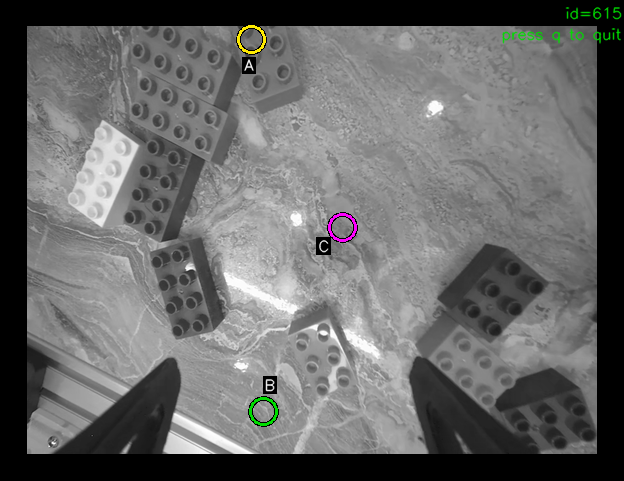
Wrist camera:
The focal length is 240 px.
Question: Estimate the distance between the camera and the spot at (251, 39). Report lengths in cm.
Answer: about 14.3 cm

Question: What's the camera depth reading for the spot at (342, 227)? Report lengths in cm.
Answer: about 17.5 cm

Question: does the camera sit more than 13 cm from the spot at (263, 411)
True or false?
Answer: true

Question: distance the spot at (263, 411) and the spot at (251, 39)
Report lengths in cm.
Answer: about 25.1 cm

